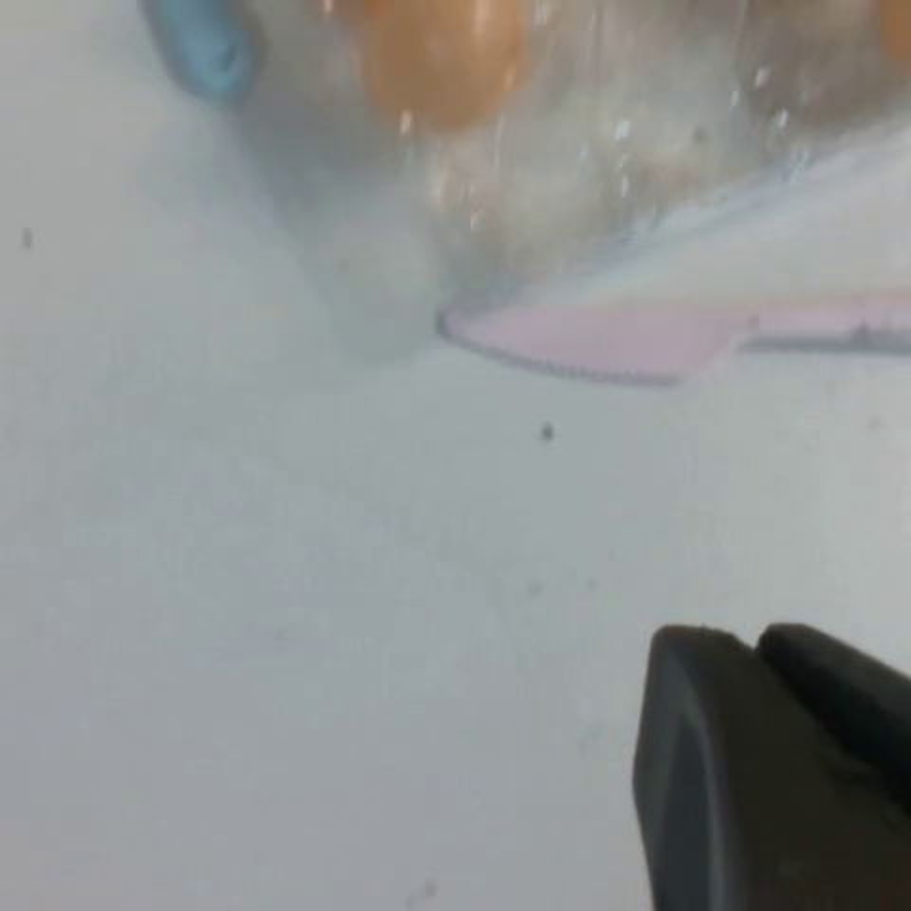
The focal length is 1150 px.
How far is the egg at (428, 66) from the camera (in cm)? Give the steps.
True size ≈ 4.2 cm
Edge pixels: (361, 66), (520, 66)
Size in the image = 520 − 361 = 159 px
Distance = focal length × true size ÷ size in the image = 1150 × 4.2 ÷ 159 = 30.4 cm
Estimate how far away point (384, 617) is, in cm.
28.9
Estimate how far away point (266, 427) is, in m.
0.303
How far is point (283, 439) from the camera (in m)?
0.302
